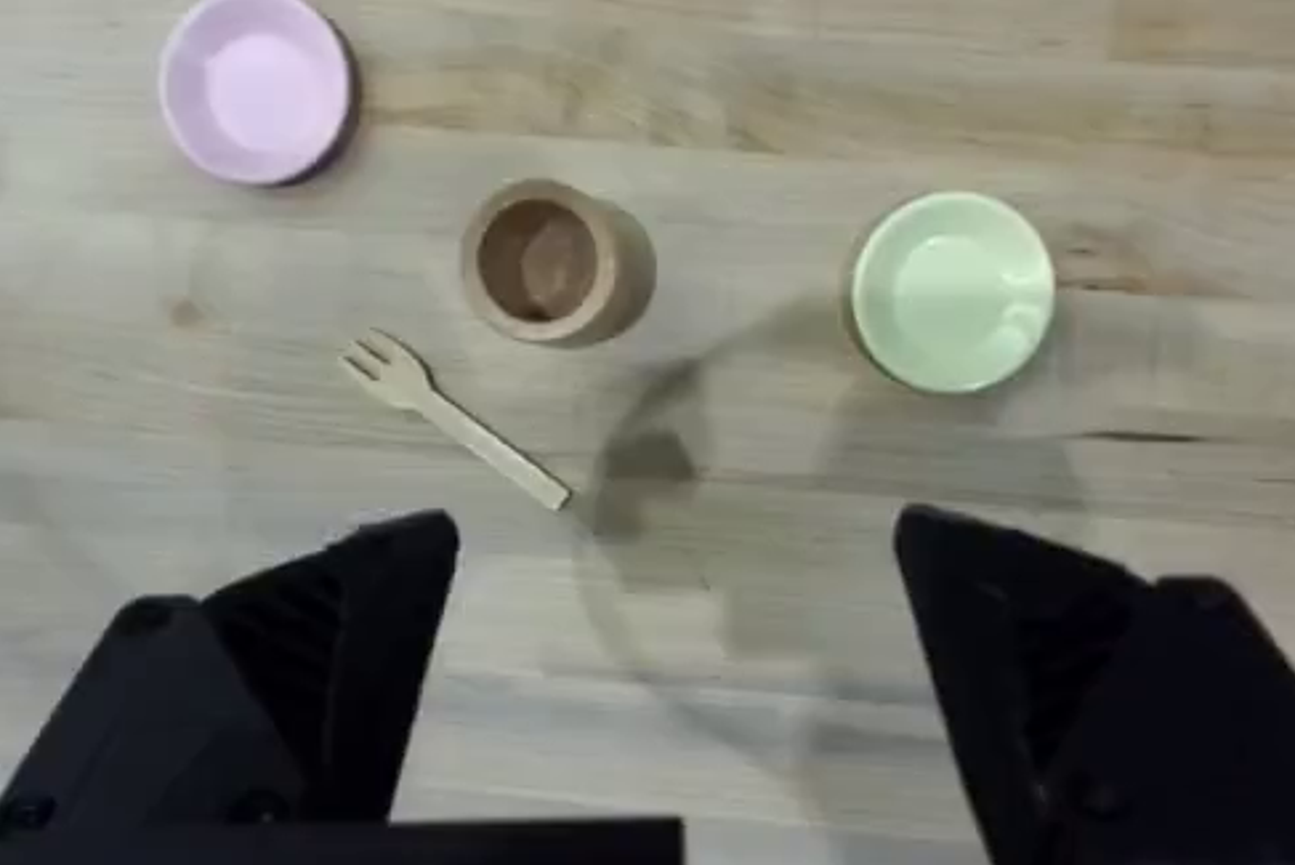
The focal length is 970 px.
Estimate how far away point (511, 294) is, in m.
0.378
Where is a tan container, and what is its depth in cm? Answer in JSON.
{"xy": [546, 262], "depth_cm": 39.6}
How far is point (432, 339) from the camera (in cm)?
41.4
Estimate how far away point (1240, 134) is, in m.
0.391
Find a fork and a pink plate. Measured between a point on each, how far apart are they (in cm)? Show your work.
Fork: pixel (450, 427), depth ≈ 41.4 cm
Pink plate: pixel (261, 86), depth ≈ 40.2 cm
Offset across the image ≈ 16.0 cm
Depth offset = 41.4 - 40.2 = 1.2 cm
Distance = √(offset across the image² + depth offset²) = √(16.0² + 1.2²) = 16.0 cm
